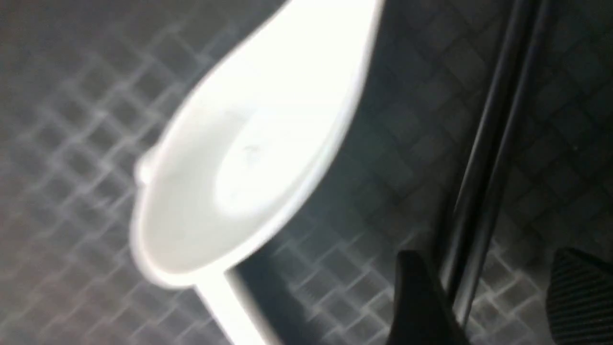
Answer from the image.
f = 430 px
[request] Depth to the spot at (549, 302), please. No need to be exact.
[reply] around 5 inches
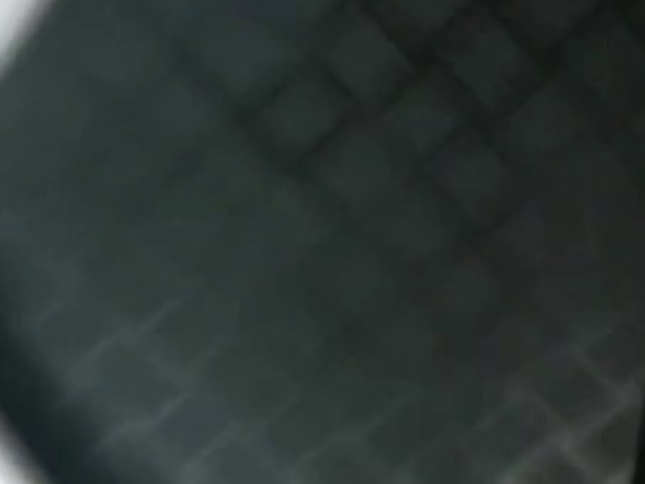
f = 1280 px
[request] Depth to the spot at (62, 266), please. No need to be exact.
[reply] around 6 inches
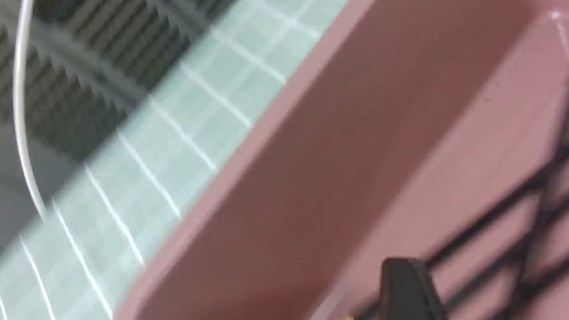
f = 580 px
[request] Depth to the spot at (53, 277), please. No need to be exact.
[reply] around 16 inches
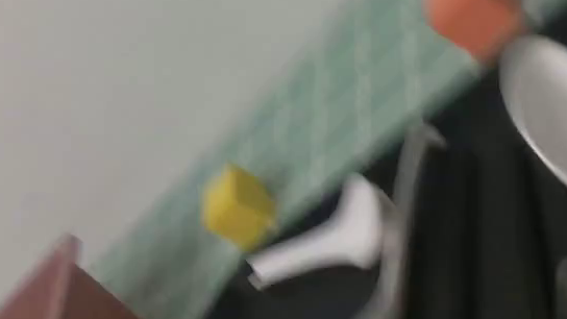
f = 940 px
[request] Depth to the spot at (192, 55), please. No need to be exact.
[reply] around 28 inches
